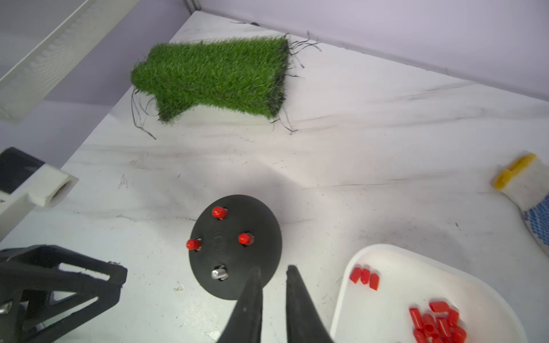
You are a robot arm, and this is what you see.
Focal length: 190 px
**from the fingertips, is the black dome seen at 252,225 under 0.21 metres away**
yep

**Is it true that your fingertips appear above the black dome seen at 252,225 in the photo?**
Nope.

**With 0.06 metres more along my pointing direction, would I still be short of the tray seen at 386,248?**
yep

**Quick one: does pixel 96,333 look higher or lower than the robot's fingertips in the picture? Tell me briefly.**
Pixel 96,333 is lower in the picture.

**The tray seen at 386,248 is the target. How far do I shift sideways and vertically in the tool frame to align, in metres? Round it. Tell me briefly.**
Go 0.13 metres to the right and 0.09 metres down.

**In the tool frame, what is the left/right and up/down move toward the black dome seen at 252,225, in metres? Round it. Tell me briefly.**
You'd move 0.02 metres to the left and 0.06 metres down.

